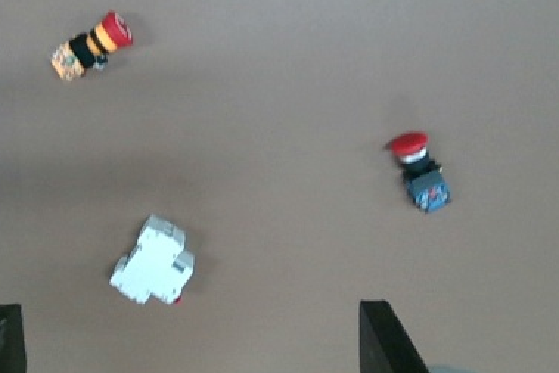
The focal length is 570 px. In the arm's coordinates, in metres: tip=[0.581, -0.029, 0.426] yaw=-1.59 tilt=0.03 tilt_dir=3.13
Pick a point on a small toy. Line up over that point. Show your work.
Small toy: pixel (155, 269)
Spot straight below the gripper: (214, 102)
Offset right in the image ≈ -0.062 m
Offset up in the image ≈ -0.164 m
Image right, in the arm's axes = (cos(yaw), sin(yaw)) = (cos(-1.59), sin(-1.59)) = (-0.019, -1.000)
Image up, in the arm's axes = (-sin(yaw), cos(yaw)) = (1.000, -0.019)
Move = offset right · image right + offset up · image up = -0.062 · (-0.019, -1.000) + (-0.164) · (1.000, -0.019) = (-0.163, 0.065) m
New position = tip + move = (0.581, -0.029) + (-0.163, 0.065) = (0.418, 0.036) m
Distance to move = √((-0.163)² + 0.065²) = 0.175 m
Lined up to begin with (within 0.02 m)? 0.175 ≥ 0.02, so no
